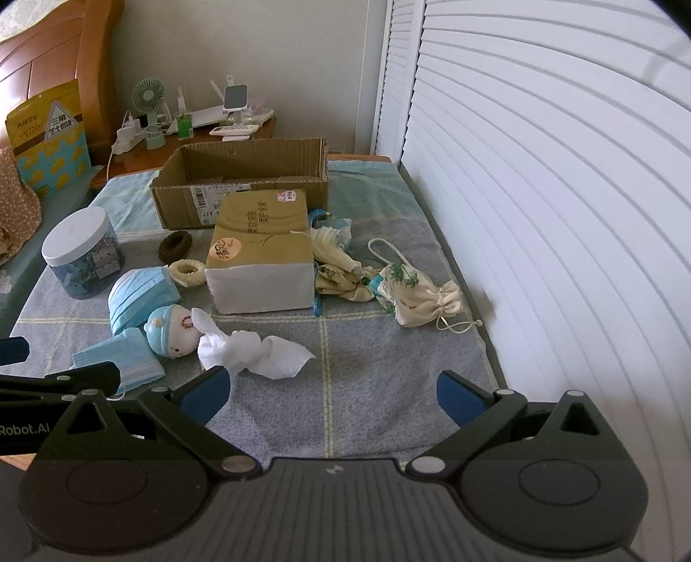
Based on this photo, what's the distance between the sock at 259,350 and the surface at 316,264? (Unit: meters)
0.104 meters
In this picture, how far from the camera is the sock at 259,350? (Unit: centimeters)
24.1 centimeters
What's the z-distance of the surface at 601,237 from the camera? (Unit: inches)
6.0 inches
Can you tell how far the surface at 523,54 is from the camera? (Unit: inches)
7.3 inches
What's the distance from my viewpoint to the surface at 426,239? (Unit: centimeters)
38.3 centimeters
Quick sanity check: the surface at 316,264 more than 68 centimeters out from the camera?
No
